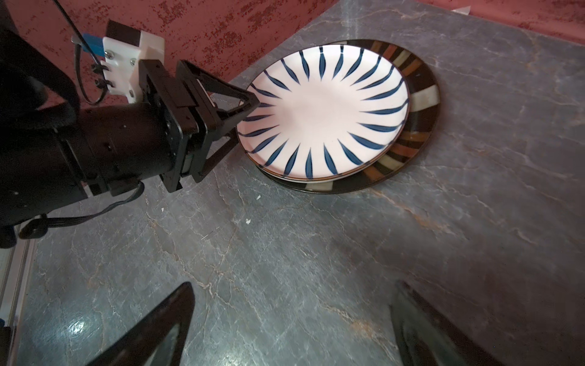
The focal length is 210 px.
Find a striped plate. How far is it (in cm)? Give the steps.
Location: (326, 123)
Edge pixels: (241, 144), (404, 82)
Size in the image = sqrt((404 - 241)^2 + (144 - 82)^2) = 174 px
True size ≈ 19.6 cm
Depth = focal length * true size / size in the image = 210 * 19.6 / 174 = 23.7 cm
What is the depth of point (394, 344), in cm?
15.4
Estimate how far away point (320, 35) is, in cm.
36.4
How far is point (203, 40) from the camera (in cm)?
36.9
